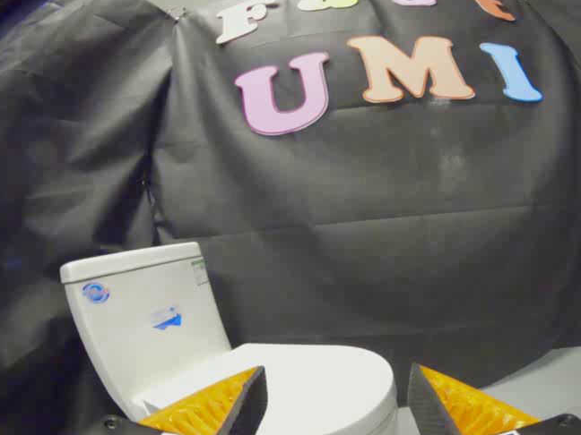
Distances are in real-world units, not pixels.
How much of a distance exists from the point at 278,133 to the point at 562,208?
0.982m

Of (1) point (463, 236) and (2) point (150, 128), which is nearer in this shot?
(1) point (463, 236)

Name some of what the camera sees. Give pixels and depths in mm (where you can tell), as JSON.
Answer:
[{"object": "black cloth wall", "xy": [391, 222], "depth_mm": 797}, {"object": "toilet lid", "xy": [324, 396]}, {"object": "tank", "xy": [144, 316], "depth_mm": 539}, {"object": "pale floor", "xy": [543, 388], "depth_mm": 552}]

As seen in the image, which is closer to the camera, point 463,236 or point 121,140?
point 463,236

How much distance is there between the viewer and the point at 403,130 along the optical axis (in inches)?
31.75

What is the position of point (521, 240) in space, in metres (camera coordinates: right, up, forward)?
(0.698, -0.053, 0.697)

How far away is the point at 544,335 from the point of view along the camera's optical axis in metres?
0.656

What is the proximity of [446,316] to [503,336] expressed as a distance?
24.2cm

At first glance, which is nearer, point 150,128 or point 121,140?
point 121,140

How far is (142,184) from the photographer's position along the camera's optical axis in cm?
95.3

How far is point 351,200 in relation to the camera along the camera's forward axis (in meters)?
0.829

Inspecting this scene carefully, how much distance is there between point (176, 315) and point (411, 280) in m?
0.642

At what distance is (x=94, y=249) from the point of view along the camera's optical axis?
0.672 metres

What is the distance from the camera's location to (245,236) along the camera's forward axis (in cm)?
91.4

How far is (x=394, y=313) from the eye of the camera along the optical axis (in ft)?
2.541

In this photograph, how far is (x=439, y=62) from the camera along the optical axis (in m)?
0.764

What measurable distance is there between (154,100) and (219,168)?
460 millimetres

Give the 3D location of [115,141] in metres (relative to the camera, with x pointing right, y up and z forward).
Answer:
(-0.595, 0.311, 0.829)
